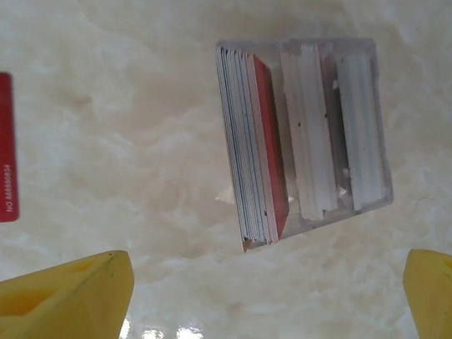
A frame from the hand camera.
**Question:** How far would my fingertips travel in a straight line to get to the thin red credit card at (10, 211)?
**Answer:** 17.7 centimeters.

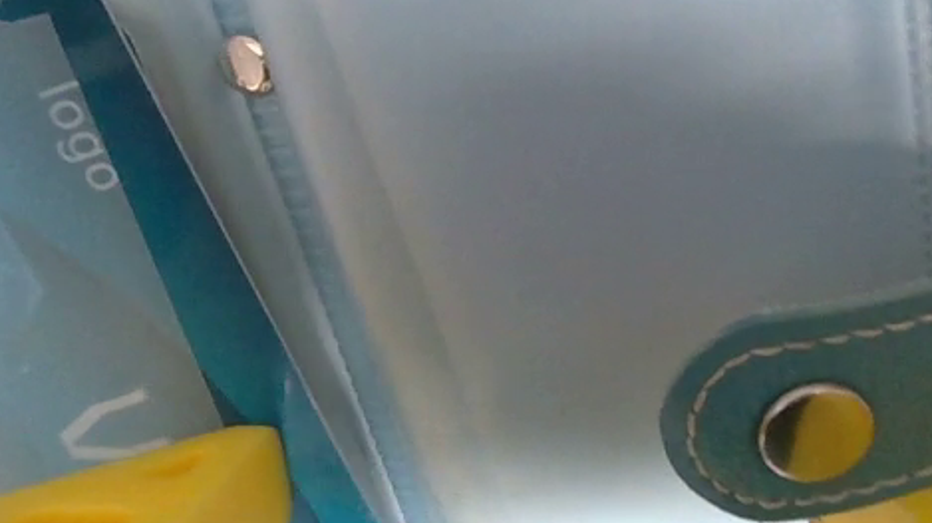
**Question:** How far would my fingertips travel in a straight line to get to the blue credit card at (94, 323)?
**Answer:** 5.4 centimeters.

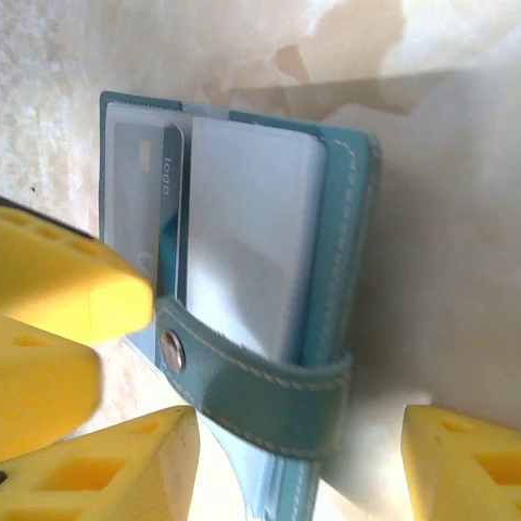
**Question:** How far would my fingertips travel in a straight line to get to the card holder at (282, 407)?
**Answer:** 1.3 centimeters.

